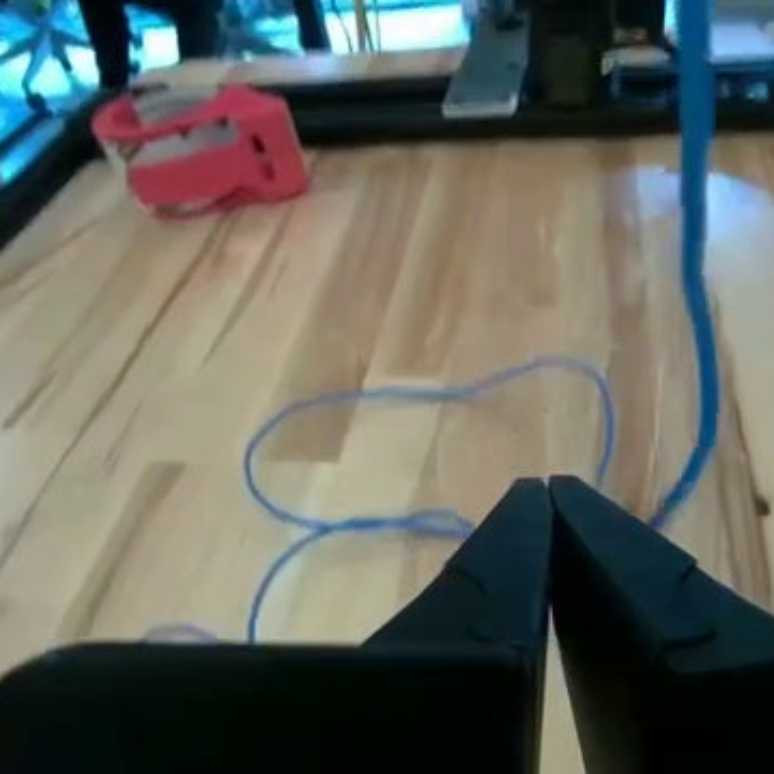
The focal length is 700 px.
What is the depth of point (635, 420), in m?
0.29
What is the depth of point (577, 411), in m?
0.30
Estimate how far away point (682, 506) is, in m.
0.26
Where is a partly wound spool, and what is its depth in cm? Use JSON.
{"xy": [203, 147], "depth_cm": 42.5}
